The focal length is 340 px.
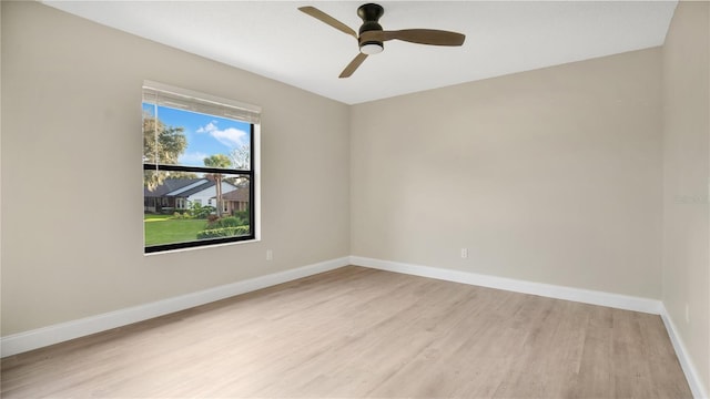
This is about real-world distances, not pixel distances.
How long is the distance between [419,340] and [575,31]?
2855 mm

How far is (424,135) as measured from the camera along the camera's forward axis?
15.1ft

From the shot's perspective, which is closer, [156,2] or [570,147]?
[156,2]

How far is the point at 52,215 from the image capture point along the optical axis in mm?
2504

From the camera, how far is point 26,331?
7.84 ft

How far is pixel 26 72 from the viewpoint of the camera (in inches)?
93.5

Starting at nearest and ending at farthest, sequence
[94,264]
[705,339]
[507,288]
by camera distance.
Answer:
[705,339] < [94,264] < [507,288]

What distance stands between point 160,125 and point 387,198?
118 inches

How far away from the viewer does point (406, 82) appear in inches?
166

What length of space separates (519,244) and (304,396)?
300 centimetres

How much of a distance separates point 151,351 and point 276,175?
2.33 m

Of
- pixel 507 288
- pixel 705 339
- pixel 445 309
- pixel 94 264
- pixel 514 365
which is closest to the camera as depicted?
pixel 705 339

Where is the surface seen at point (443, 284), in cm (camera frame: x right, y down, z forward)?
(110, 105, 419)

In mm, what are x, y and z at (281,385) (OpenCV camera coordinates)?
(-435, 1096, 1989)

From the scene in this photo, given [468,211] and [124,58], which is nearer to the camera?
[124,58]

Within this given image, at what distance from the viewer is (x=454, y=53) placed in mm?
3311

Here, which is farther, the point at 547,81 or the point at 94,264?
the point at 547,81

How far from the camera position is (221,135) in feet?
12.5

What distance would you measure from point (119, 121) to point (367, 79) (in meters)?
2.60

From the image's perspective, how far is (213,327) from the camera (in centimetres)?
283

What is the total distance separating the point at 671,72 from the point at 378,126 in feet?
10.5

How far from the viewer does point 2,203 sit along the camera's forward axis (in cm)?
229

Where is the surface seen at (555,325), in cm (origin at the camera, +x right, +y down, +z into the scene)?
(172, 108, 289)
